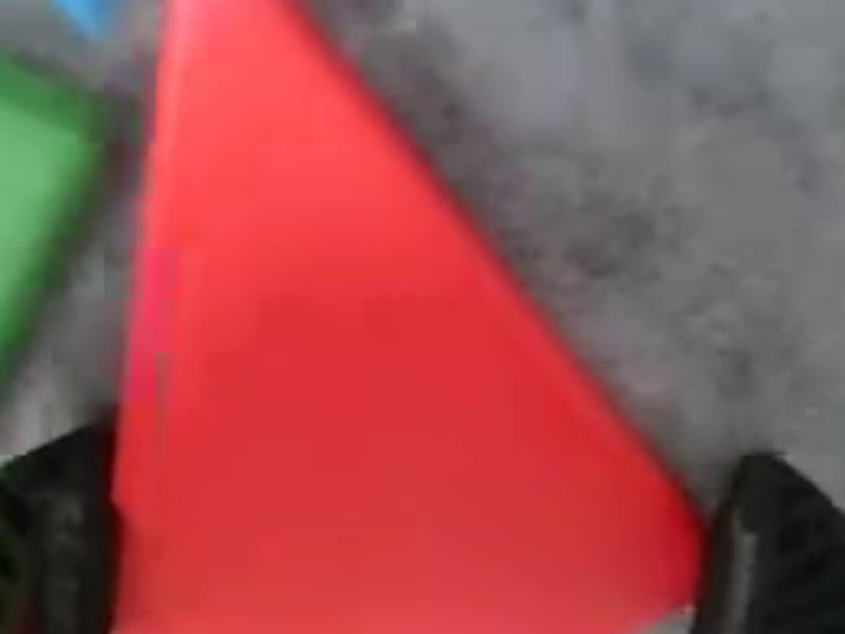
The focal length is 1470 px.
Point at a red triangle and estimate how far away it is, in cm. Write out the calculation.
Pixel: (394, 515)
Edge pixels: (120, 422), (670, 483)
Apparent size = sqrt((670 - 120)**2 + (483 - 422)**2) = 553 px
Actual size ~ 4.3 cm
Depth = focal length * actual size / apparent size = 1470 * 4.3 / 553 = 11.4 cm
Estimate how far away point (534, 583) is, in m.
0.117
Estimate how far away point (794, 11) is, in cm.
10.1
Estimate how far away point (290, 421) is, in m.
0.111
